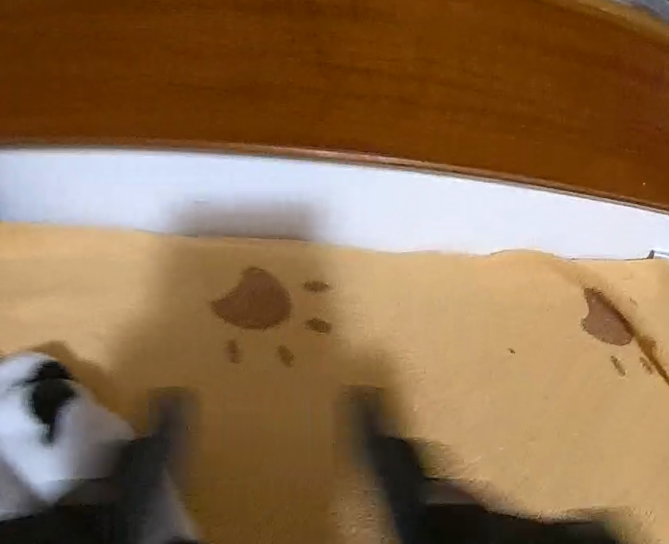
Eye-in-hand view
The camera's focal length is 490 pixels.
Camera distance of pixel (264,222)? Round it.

28 centimetres

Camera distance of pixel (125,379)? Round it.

19 centimetres

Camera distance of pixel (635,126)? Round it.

24 centimetres

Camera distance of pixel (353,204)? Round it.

27 centimetres

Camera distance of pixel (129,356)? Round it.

20 centimetres

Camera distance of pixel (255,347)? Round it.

21 centimetres

